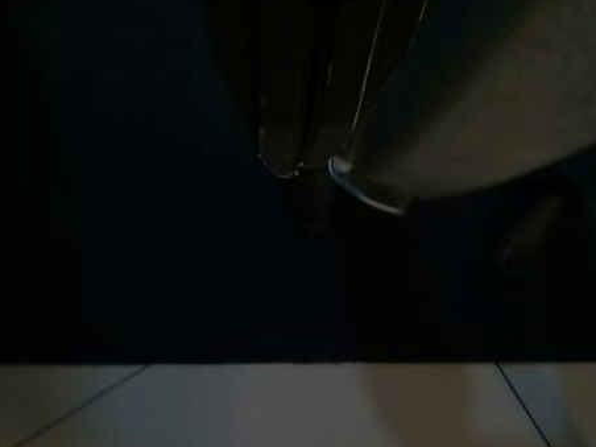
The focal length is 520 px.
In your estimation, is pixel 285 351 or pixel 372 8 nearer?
pixel 372 8

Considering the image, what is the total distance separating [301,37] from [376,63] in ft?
0.04

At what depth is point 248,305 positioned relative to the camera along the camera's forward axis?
2.233ft

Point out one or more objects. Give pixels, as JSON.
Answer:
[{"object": "black mat", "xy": [94, 232]}]

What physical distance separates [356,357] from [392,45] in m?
0.65

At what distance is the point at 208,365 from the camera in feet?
2.24

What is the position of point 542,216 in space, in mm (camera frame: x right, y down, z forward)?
(305, -8, 681)

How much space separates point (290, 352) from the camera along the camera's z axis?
68.2cm

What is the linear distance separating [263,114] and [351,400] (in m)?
0.67

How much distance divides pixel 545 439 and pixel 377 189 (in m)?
0.53

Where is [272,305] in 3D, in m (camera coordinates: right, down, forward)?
(-0.035, 0.107, 0.682)

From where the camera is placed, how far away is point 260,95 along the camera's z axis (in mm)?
77

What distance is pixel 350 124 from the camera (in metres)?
0.08

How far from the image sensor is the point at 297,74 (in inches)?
2.89

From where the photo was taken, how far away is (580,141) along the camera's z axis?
21.1 centimetres

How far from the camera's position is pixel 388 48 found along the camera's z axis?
7.0cm
